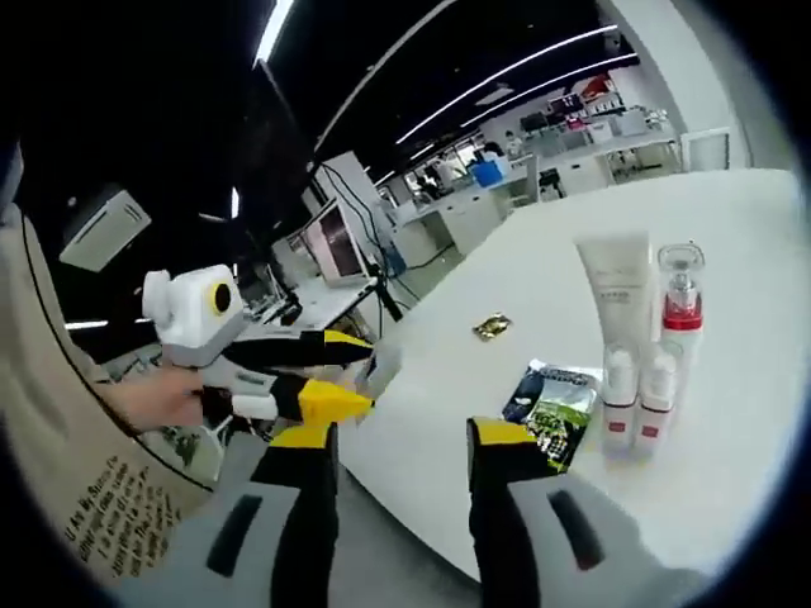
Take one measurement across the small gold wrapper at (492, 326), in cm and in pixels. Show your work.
Actual size ≈ 6.8 cm
Endpoints: (477, 336), (508, 317)
Size in pixels = √((508 − 477)² + (336 − 317)²) = 36 px
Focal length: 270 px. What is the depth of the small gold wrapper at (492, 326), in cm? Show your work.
Distance = focal length × actual size / size in pixels = 270 × 6.8 / 36 = 51.0 cm
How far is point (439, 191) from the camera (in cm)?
441.2
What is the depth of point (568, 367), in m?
0.29
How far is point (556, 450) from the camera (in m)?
0.21
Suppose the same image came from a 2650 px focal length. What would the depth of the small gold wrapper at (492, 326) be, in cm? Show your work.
Distance = focal length × actual size / size in pixels = 2650 × 6.8 / 36 = 500.6 cm
